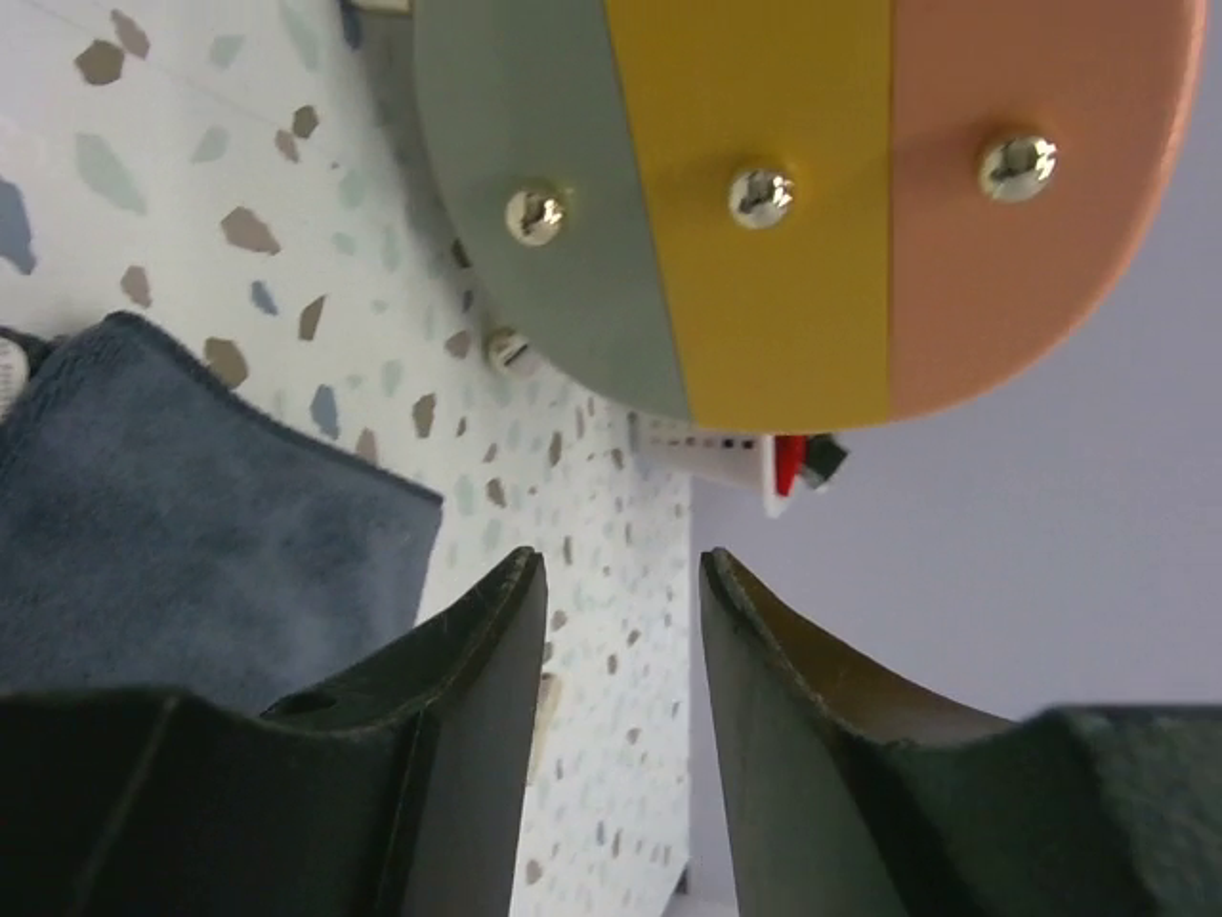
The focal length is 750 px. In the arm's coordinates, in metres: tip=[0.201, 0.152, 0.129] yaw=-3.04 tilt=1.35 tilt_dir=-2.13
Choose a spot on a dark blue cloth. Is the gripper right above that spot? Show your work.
Dark blue cloth: at (193, 545)
Where the gripper would land: (193, 540)
Gap right in the image ~ 0.001 m
Gap up in the image ~ -0.001 m
Image right, in the arm's axes = (cos(yaw), sin(yaw)) = (cos(-3.04), sin(-3.04)) = (-0.995, -0.101)
Image up, in the arm's axes = (-sin(yaw), cos(yaw)) = (0.101, -0.995)
Move = gap right * image right + gap up * image up = 0.001 * (-0.995, -0.101) + (-0.001) * (0.101, -0.995) = (-0.001, 0.001) m
New position = tip + move = (0.201, 0.152) + (-0.001, 0.001) = (0.200, 0.153) m
Length of the move = sqrt((-0.001)**2 + 0.001**2) = 0.001 m
Lined up (within 0.02 m)? 0.001 < 0.02, so yes
